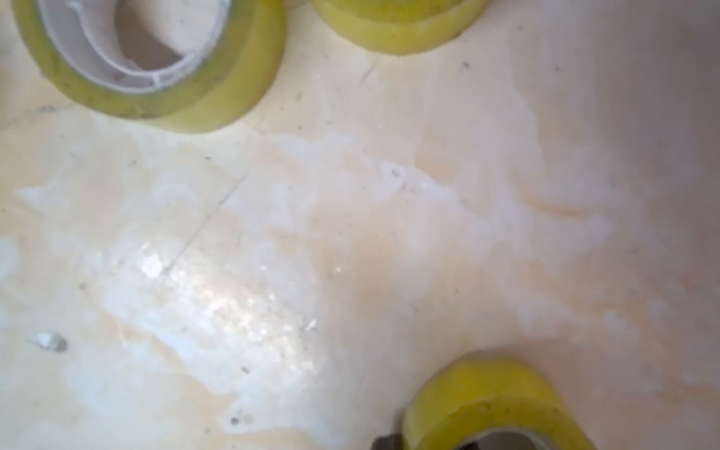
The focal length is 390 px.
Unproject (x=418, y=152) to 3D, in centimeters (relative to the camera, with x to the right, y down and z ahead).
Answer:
(1.5, -1.7, 9.6)

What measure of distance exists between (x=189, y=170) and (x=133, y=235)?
0.068 feet

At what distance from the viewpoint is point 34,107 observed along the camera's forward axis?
10.6 cm

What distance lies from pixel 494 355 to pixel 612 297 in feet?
0.11

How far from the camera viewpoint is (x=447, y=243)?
0.10 m

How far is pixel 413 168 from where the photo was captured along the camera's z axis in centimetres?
9.6

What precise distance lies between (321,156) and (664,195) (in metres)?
0.09

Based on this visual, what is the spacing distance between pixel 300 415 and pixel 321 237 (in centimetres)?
4.4

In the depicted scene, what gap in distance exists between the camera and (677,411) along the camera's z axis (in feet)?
0.30

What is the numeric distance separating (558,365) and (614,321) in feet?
0.06

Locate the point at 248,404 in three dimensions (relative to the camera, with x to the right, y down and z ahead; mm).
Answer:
(-28, 43, 103)

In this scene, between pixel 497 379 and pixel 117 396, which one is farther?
pixel 117 396

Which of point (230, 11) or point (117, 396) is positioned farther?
point (117, 396)

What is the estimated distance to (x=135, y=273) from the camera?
105 mm

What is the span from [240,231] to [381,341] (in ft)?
0.14

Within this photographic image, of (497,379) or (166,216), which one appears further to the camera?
(166,216)

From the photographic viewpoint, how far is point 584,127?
9.1cm

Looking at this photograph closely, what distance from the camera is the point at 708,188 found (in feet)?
0.29

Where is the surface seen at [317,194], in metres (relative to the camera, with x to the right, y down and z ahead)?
(-0.010, -0.007, 0.099)

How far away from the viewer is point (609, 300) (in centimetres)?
9.2

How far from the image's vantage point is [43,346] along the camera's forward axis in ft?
0.36
